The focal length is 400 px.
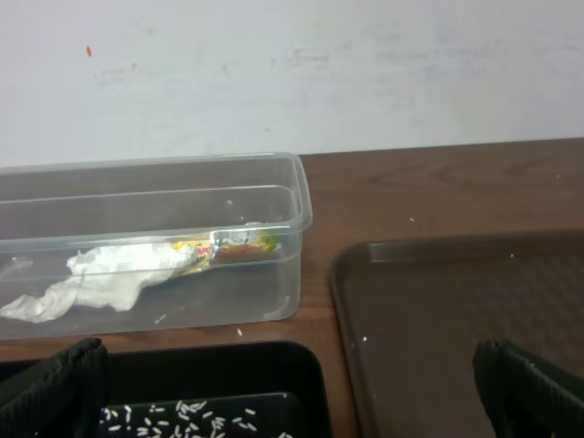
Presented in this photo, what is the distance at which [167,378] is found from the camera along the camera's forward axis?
0.26 meters

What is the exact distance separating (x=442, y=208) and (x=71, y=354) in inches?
17.78

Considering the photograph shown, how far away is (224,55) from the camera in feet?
1.78

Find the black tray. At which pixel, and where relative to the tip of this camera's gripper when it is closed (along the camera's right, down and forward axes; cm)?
(203, 372), offset (-5.7, 6.8, 16.4)

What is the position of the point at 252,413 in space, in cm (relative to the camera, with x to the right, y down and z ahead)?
(-2.6, 12.5, 25.4)

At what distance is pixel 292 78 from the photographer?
565 mm

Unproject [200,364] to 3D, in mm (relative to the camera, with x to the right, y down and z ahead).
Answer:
(-60, 95, 257)

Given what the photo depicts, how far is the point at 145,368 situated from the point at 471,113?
0.58 m

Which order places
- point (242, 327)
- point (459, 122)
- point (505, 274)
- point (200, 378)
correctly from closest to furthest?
1. point (200, 378)
2. point (242, 327)
3. point (505, 274)
4. point (459, 122)

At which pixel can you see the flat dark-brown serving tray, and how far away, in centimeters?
(507, 318), 31.8 centimeters

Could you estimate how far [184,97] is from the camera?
0.57 metres

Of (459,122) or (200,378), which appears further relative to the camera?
(459,122)

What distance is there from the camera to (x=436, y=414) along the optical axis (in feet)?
0.82

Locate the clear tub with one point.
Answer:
(288, 208)

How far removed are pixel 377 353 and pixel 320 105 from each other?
0.40 metres

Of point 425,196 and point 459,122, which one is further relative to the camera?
point 459,122

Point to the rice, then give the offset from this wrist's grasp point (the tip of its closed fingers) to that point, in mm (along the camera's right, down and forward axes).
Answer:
(185,419), offset (-67, 94, 156)

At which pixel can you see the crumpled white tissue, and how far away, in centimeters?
[94,279], 27.9 centimeters

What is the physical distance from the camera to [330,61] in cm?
55.8

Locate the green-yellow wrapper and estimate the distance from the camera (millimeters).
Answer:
(240, 247), 272 millimeters

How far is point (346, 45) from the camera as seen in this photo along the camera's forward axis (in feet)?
1.80

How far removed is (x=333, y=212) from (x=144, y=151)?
0.32 m

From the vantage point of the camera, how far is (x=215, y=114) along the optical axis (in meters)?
0.58
